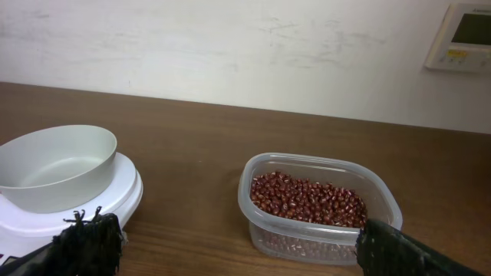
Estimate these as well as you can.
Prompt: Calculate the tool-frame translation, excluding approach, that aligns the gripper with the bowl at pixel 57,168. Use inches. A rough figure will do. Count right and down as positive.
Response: [-9, 4]

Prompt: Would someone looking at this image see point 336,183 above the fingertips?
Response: yes

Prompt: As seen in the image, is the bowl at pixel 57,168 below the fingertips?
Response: no

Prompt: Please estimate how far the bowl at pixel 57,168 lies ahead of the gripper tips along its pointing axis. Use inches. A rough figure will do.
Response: 8

